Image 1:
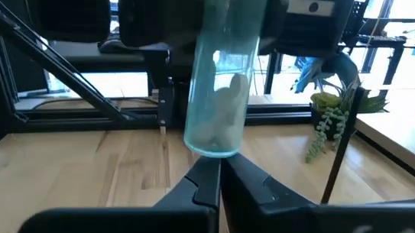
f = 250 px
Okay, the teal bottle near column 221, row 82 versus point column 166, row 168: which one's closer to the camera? the teal bottle near column 221, row 82
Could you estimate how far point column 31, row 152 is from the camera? ~16.6 in
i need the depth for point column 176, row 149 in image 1 ~18.1 in
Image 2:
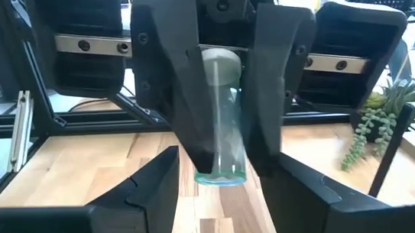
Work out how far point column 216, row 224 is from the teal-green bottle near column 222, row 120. ~10.7 in
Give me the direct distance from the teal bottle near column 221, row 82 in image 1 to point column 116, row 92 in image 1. ~26.2 in
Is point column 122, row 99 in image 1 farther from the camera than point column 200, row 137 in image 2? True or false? true
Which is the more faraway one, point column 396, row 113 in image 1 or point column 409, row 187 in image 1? point column 409, row 187 in image 1
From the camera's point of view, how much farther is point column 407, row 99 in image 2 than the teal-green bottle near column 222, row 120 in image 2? ~12.9 in
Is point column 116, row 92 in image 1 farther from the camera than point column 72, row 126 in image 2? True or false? true
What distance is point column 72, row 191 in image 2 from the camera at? ~15.1 in
